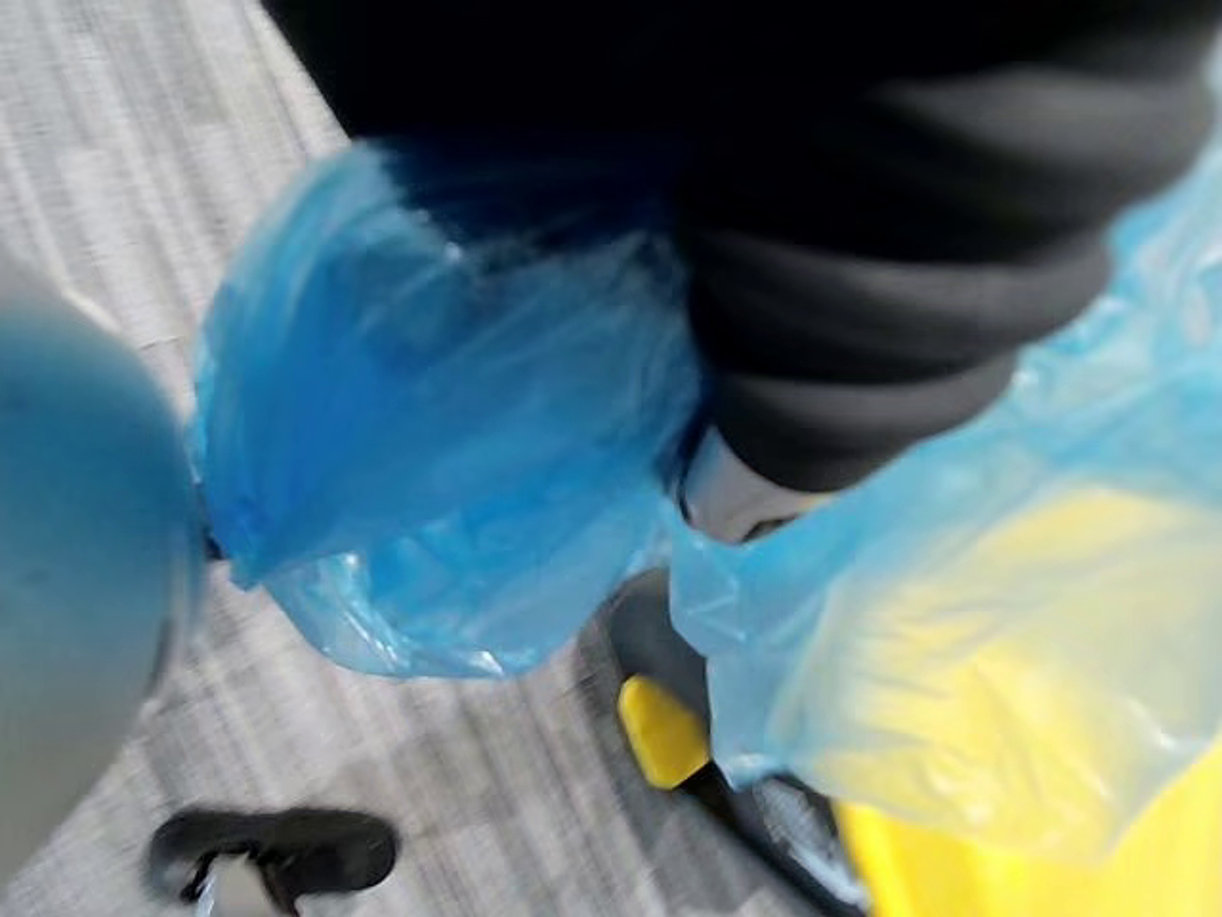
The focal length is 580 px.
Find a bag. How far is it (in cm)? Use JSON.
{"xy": [451, 377], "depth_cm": 7.9}
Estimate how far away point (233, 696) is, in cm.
52.4
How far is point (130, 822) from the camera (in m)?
0.487
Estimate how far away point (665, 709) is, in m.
0.613
